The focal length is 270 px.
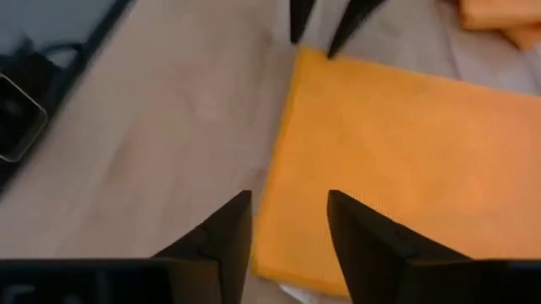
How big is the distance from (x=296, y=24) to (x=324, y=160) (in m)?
0.123

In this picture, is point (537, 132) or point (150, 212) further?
point (537, 132)

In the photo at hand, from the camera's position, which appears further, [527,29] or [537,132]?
[527,29]

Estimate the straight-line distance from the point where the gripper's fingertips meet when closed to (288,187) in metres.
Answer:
0.080

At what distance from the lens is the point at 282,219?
0.583 feet

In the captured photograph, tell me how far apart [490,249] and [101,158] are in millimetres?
268

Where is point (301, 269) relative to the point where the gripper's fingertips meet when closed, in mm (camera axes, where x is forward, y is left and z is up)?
(54, -9, -51)

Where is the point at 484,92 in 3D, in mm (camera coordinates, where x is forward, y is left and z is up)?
(251, -199, 56)

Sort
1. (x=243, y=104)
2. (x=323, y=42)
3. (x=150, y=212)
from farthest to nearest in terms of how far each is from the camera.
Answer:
1. (x=323, y=42)
2. (x=243, y=104)
3. (x=150, y=212)

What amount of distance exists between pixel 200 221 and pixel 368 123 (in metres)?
0.149

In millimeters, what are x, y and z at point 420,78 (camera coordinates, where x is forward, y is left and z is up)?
(253, -140, 70)

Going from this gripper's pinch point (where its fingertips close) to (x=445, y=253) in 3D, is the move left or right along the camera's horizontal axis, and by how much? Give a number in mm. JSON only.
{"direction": "right", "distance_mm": 29}

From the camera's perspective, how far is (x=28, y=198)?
0.171m

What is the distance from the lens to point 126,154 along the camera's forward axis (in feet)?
0.627

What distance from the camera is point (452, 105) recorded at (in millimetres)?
239

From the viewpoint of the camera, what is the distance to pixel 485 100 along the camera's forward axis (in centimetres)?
24.5

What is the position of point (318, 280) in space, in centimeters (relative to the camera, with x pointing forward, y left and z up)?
(16.1, -2.9, -7.5)

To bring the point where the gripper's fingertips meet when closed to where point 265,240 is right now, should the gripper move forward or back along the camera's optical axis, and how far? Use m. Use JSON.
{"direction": "forward", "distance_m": 0.061}

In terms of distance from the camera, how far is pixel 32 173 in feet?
0.588

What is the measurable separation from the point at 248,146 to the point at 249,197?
10.5 cm

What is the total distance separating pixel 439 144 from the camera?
0.217 meters

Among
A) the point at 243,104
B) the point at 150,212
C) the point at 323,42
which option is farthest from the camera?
the point at 323,42

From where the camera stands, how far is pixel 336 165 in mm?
200

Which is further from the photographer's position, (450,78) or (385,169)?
(450,78)

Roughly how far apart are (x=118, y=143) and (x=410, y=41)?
28.5 cm

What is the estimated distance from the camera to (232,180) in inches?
7.42

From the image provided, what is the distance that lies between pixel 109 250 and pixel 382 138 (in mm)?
203
